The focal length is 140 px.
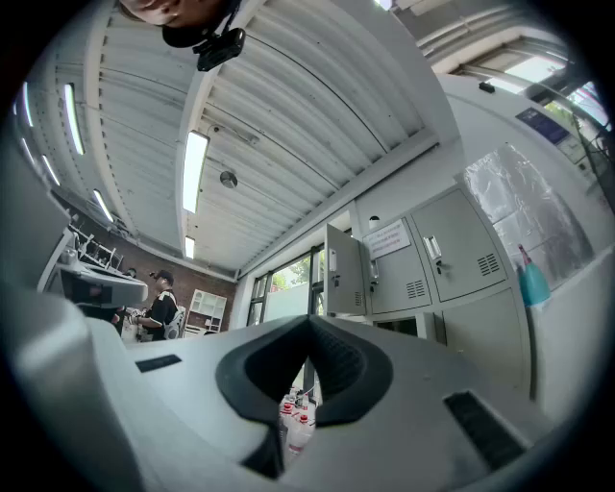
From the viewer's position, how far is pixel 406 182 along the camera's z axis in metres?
1.188

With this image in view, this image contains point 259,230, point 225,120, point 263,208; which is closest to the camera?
point 225,120

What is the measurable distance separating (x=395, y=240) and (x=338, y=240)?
0.912 ft

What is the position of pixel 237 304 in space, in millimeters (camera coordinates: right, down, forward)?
(-2130, 1852, 3934)

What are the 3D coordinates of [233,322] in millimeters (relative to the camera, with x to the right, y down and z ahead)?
(-2167, 2319, 3643)

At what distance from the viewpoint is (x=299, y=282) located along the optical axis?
2623 millimetres

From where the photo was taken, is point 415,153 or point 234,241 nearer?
point 415,153

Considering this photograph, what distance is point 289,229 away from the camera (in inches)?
101.94

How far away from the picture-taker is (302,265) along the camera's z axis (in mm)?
2747

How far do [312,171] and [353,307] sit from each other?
1545 millimetres

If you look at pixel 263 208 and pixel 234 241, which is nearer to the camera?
pixel 263 208

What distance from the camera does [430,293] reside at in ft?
1.423

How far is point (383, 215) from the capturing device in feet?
4.261

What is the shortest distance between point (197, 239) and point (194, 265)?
4.689 feet

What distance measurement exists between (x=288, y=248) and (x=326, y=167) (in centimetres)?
154.6

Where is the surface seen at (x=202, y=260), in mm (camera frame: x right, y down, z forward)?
(-3614, 618, 4280)

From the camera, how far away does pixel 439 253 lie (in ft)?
1.483

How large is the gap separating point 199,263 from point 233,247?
6.471 feet

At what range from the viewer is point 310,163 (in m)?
1.537

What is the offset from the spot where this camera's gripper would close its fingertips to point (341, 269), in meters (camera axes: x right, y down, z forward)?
(0.157, 0.068, 0.535)

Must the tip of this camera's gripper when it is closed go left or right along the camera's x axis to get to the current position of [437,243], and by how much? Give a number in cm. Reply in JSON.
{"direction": "right", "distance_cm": 52.5}

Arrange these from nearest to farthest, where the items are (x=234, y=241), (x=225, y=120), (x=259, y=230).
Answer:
(x=225, y=120)
(x=259, y=230)
(x=234, y=241)

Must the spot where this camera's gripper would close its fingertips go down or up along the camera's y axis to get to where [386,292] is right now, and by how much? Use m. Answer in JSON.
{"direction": "down", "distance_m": 0.167}

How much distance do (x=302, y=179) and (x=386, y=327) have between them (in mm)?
1711

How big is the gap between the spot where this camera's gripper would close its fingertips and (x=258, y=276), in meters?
4.386

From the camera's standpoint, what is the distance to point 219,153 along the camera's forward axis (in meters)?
1.400

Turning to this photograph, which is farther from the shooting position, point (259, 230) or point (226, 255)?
point (226, 255)
